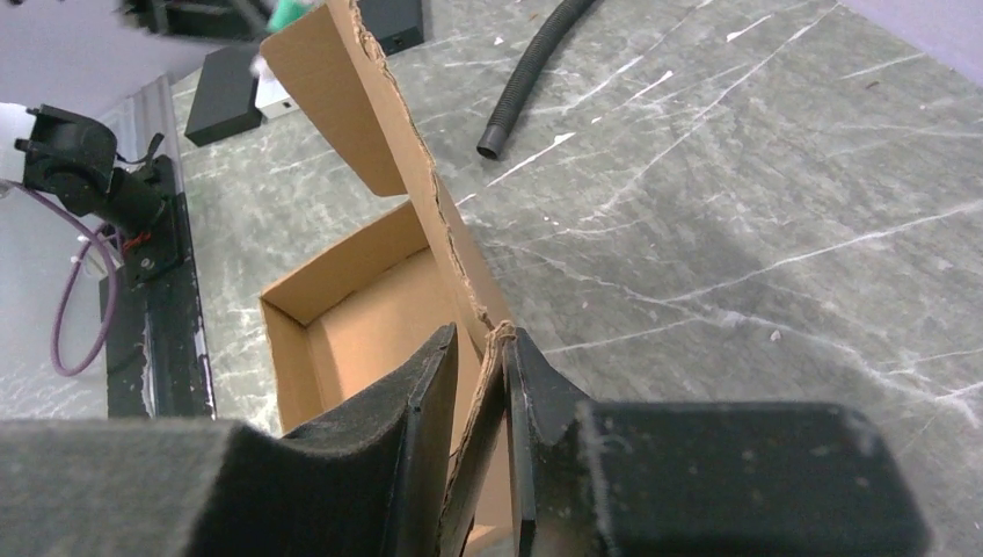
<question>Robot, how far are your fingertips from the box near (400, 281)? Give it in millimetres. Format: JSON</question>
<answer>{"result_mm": 337}</answer>
